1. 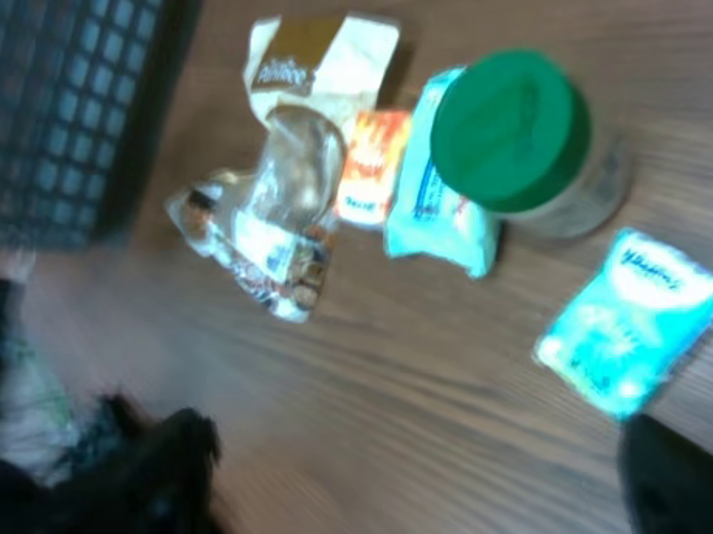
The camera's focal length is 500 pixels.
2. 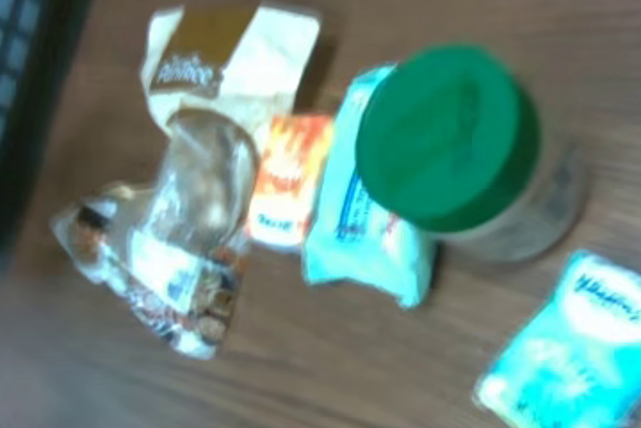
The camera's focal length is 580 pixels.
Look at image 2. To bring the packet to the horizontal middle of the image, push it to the left.
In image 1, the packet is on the right.
